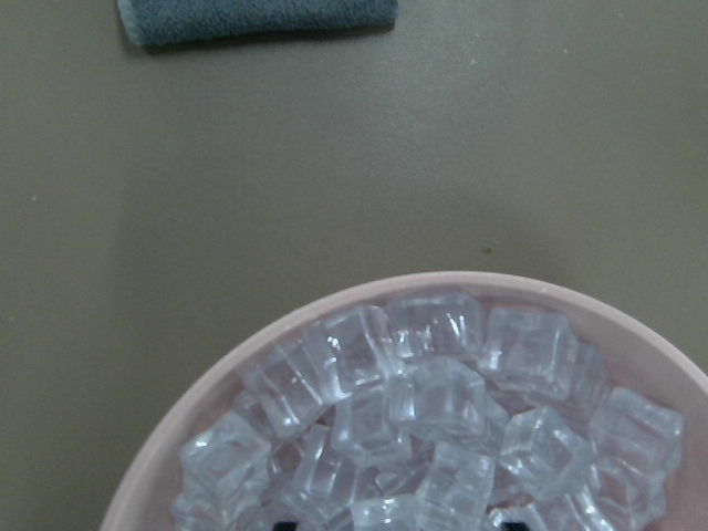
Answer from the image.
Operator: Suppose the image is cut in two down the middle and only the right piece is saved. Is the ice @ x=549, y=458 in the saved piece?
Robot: Yes
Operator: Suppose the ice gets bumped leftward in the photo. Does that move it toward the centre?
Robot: Yes
